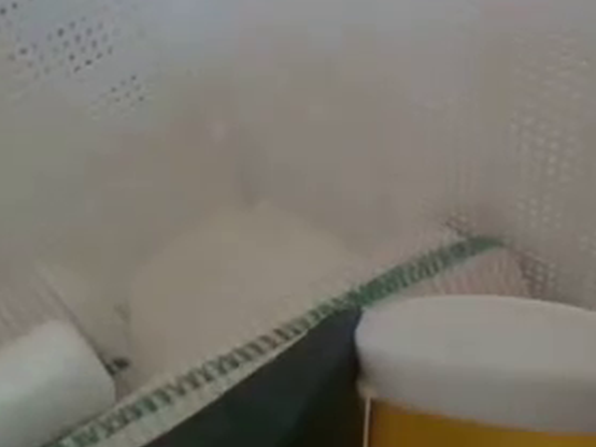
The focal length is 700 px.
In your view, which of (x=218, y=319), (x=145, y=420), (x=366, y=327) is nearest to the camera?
(x=366, y=327)

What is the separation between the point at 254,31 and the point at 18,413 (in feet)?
0.42

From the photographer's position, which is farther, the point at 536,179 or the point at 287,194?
the point at 287,194

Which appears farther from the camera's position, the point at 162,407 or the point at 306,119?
the point at 306,119

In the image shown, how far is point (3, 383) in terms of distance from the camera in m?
0.17

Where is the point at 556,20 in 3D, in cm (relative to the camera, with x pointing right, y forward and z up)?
(5.9, 15.1, 4.7)

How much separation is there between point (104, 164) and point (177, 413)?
0.10 m

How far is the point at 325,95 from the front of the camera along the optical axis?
8.70 inches

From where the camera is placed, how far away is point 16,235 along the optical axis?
8.87 inches

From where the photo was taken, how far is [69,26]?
0.701ft

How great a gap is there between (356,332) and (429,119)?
0.376 feet

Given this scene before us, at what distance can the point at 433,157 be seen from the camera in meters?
0.20

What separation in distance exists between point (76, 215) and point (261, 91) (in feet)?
0.23

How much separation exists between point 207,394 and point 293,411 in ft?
0.31

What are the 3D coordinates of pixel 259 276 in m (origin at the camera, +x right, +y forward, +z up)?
(-0.012, 0.242, -0.018)

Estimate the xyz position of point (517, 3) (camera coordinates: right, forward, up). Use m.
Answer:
(0.051, 0.156, 0.052)

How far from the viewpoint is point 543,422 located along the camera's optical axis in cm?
8.1

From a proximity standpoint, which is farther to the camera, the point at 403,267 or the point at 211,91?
the point at 211,91

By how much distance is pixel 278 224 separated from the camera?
10.16 inches

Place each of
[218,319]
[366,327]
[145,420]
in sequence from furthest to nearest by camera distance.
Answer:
[218,319] > [145,420] > [366,327]

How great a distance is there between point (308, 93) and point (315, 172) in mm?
30

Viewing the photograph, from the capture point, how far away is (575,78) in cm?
15.6

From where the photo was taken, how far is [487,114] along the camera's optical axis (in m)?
0.18
